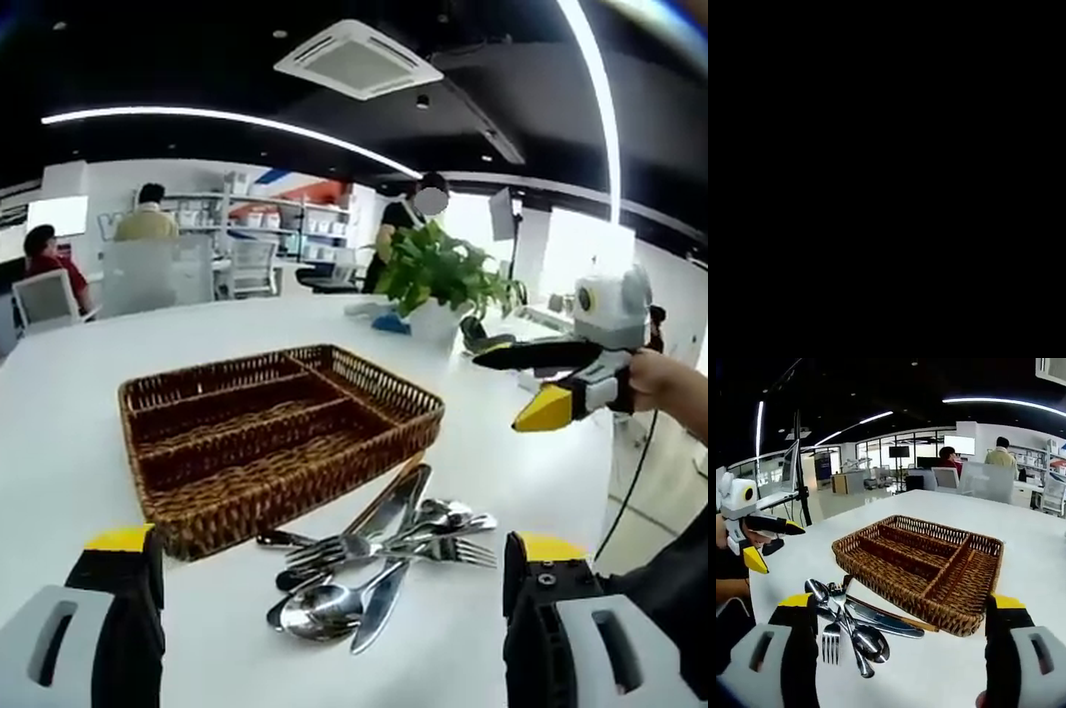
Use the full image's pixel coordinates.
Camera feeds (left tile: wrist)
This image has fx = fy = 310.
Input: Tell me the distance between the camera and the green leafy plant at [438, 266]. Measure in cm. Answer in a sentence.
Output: The green leafy plant at [438, 266] has a depth from the camera of 70.0 centimetres.
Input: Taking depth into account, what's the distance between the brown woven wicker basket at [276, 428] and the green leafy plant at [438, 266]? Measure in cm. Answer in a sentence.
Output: Between the brown woven wicker basket at [276, 428] and the green leafy plant at [438, 266], the distance is 56.0 centimetres.
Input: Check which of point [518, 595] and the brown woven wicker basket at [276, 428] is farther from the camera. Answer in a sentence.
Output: For point [518, 595] versus the brown woven wicker basket at [276, 428], the deeper object is the brown woven wicker basket at [276, 428].
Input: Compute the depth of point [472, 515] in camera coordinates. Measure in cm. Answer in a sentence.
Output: From the lens, point [472, 515] is about 26.6 centimetres away.
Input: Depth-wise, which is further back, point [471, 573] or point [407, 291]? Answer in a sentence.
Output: Ranking point [471, 573] and point [407, 291] by depth, the farther comes out as point [407, 291].
